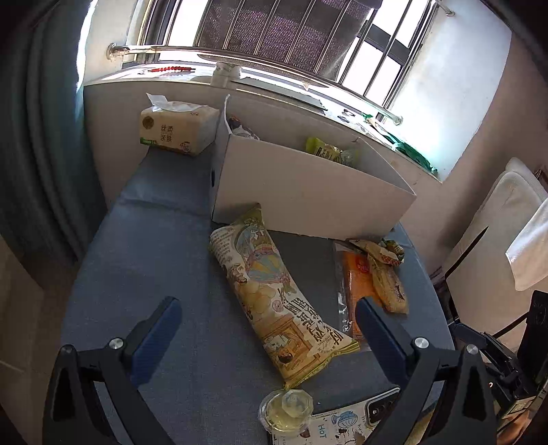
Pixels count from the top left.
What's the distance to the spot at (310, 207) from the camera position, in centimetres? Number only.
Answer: 25.8
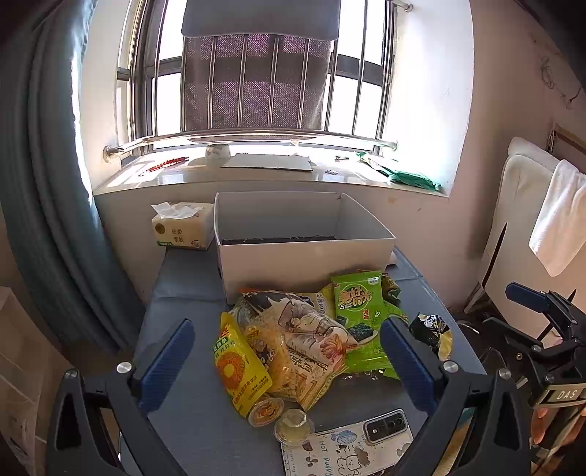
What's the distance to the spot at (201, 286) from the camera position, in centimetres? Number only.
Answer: 38.9
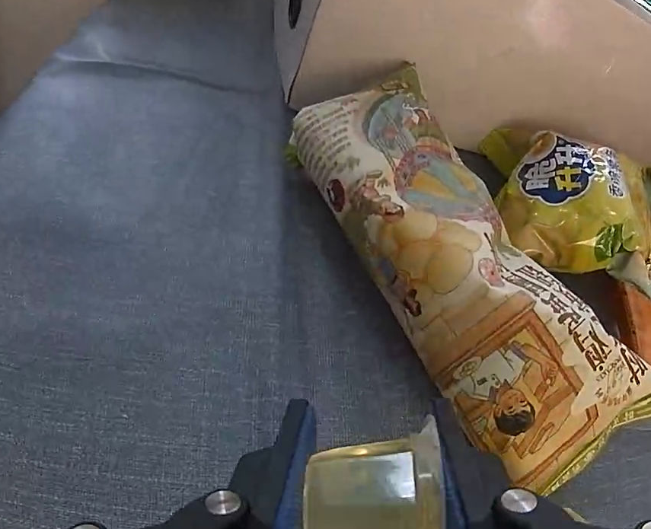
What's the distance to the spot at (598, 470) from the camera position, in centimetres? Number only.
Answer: 14.9
